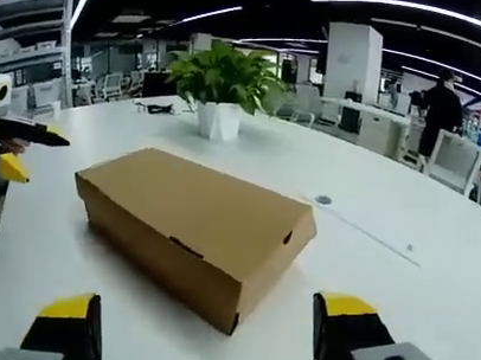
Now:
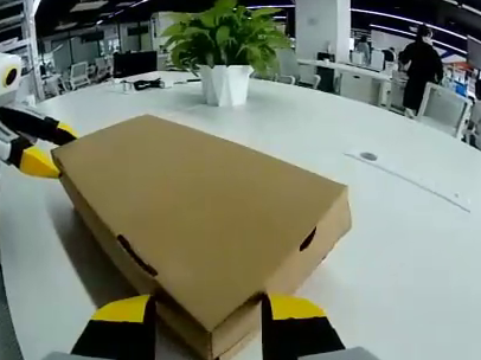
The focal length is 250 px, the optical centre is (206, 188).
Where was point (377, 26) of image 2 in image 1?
[408, 68]
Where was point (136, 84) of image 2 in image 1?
[150, 108]
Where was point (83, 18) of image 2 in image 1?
[124, 29]
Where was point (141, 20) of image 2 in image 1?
[180, 39]
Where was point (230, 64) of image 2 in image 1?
[220, 102]
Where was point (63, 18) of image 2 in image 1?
[104, 27]
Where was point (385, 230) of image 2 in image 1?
[293, 269]
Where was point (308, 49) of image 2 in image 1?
[336, 87]
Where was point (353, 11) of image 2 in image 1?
[385, 51]
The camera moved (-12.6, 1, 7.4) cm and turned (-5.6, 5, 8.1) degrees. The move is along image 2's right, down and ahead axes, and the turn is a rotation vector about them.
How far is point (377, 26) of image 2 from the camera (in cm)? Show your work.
Match in image 1: (408, 68)
Lens distortion: too large to triangulate
Depth by eye ≈ 414.4 cm
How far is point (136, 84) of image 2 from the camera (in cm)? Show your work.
Match in image 1: (150, 108)
Lens distortion: too large to triangulate
Depth by eye ≈ 104.3 cm
